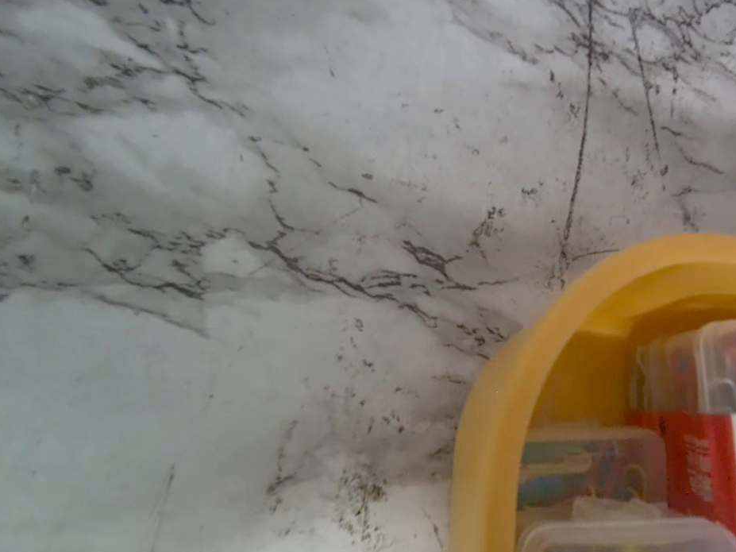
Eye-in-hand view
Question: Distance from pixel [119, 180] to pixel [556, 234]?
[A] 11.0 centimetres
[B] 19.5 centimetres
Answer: A

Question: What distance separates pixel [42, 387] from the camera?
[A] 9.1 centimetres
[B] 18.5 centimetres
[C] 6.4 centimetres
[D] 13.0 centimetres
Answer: D

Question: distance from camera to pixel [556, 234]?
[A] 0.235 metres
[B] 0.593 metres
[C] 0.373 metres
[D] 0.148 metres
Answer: D

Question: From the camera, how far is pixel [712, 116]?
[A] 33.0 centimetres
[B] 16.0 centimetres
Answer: B

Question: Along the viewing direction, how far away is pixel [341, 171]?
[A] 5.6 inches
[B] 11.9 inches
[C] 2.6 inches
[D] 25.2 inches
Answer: A

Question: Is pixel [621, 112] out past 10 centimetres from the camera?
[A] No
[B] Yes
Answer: B

